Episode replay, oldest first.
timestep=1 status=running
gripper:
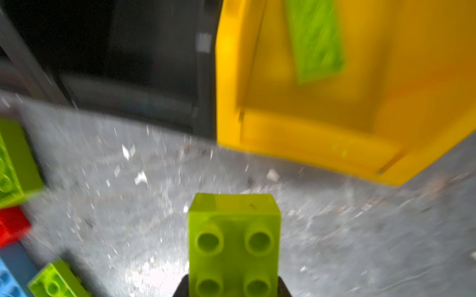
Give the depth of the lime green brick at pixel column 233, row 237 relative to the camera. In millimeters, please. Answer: approx. 71 millimeters
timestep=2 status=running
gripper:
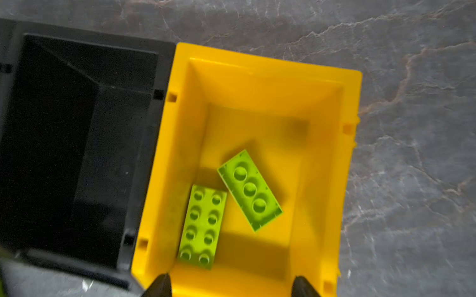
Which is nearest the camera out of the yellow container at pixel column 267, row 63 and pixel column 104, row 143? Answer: the yellow container at pixel column 267, row 63
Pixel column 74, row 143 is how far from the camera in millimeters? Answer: approx. 203 millimeters
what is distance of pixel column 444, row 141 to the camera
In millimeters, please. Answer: approx. 203 millimeters
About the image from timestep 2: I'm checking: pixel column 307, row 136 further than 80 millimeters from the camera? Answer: yes
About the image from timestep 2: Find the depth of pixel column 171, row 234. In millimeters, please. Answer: approx. 154 millimeters
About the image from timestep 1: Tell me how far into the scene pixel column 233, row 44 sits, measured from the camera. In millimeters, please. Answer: approx. 96 millimeters
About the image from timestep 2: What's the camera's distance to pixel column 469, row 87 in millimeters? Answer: approx. 209 millimeters
